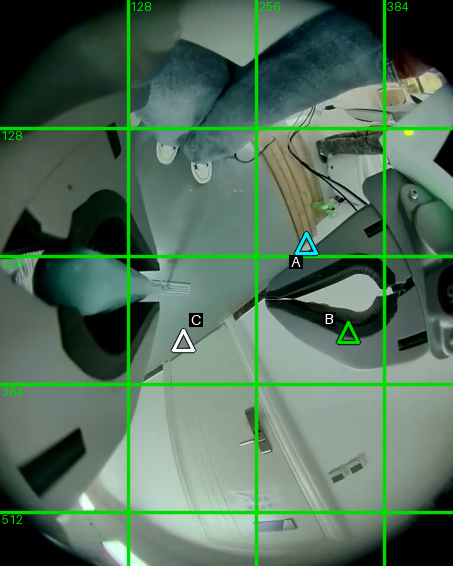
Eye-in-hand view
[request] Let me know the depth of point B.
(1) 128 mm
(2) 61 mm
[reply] 2
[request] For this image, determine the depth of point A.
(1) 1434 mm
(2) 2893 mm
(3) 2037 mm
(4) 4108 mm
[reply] 1
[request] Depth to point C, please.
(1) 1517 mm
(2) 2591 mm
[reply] 1
